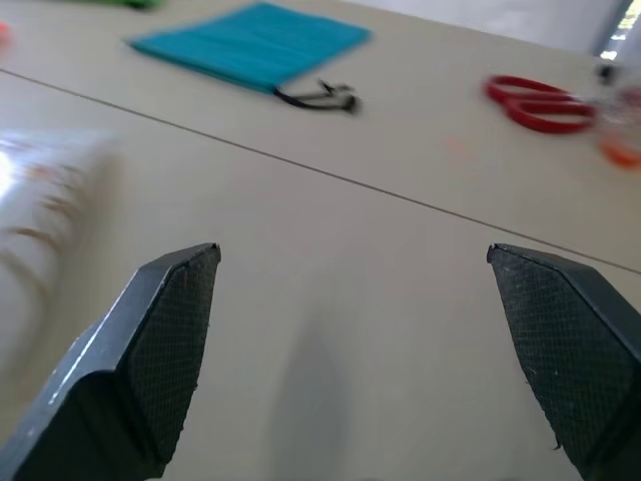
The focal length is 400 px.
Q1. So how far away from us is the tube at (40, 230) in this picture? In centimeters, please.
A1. 15.8 cm

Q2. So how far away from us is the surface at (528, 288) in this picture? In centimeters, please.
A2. 8.5 cm

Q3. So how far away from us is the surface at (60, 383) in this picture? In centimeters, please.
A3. 5.4 cm

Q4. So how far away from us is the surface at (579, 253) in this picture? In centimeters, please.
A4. 20.8 cm

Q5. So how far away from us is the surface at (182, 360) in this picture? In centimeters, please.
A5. 7.4 cm

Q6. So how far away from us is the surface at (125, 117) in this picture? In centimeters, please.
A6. 24.5 cm

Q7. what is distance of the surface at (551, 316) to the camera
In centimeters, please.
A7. 7.6 cm

